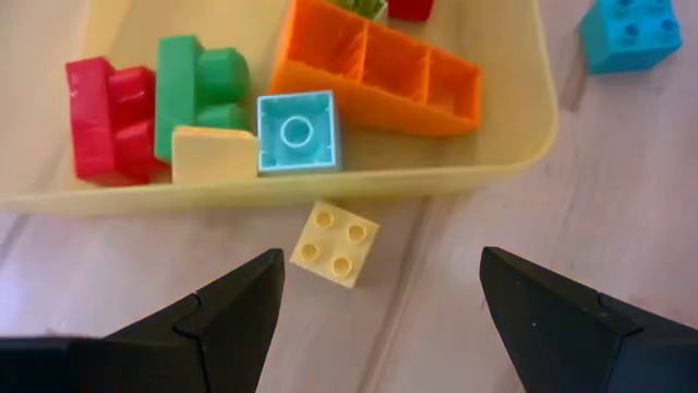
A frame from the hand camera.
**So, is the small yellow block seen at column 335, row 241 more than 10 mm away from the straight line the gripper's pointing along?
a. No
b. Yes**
b

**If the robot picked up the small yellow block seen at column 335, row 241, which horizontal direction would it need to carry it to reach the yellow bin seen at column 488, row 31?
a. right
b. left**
a

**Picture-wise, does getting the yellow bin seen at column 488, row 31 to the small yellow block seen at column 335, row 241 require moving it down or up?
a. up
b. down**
b

